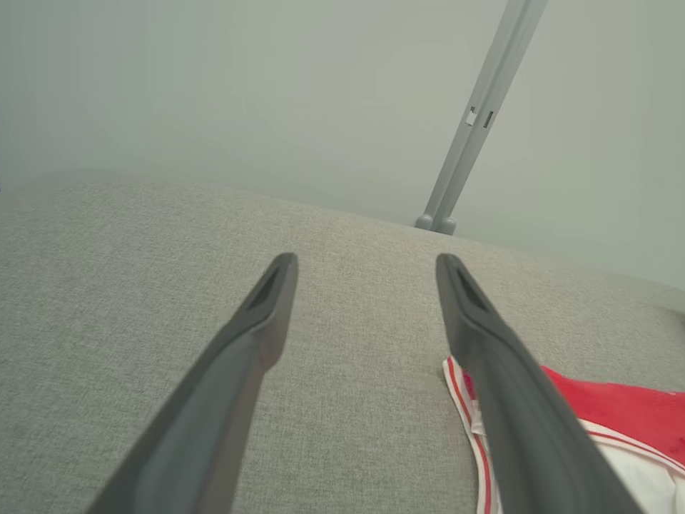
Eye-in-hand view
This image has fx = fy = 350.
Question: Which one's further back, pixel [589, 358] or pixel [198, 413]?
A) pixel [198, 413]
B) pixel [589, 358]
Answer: B

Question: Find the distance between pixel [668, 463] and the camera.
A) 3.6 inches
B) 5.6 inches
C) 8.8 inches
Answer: C

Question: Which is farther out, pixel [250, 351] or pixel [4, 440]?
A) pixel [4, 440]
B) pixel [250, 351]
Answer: A

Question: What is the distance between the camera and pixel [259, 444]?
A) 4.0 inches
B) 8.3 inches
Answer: B

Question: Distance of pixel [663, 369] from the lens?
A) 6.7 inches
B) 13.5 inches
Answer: B

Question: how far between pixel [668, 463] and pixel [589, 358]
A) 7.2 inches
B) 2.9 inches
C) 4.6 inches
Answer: C

